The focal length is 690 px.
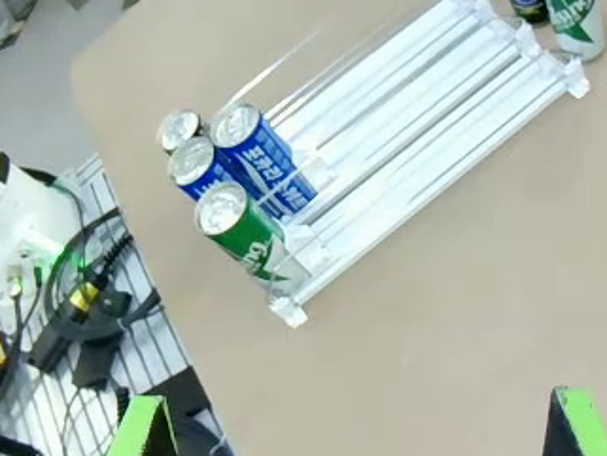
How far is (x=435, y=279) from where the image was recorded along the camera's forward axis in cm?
61.6

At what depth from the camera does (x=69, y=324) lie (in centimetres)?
100.3

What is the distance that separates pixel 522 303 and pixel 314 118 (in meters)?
0.331

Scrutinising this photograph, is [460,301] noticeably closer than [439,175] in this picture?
Yes

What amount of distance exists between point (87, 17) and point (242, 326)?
10.237 ft

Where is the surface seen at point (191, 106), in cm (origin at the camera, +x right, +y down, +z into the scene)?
(-15.1, -16.1, 90.3)

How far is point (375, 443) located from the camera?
0.571 meters

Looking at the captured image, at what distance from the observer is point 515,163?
24.87 inches

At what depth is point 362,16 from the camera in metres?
0.833

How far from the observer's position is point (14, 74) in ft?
11.436

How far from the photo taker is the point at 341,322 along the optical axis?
642 millimetres

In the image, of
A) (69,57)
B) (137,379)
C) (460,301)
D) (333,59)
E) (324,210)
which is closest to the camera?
(460,301)

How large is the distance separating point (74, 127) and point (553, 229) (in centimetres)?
262.2

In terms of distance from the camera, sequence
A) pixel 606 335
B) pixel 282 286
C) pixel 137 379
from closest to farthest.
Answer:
pixel 606 335, pixel 282 286, pixel 137 379

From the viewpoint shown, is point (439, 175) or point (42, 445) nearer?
point (439, 175)

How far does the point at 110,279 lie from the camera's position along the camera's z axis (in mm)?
1044

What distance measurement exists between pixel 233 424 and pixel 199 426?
199 mm

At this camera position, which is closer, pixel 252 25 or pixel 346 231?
pixel 346 231

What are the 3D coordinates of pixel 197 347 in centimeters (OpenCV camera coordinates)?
(-11.2, 12.5, 71.0)

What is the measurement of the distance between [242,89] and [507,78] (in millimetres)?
351

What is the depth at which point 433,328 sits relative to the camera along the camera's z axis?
23.43 inches

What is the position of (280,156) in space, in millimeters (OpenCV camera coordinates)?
(-22, -68, 650)

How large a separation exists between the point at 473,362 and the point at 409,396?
0.063 m
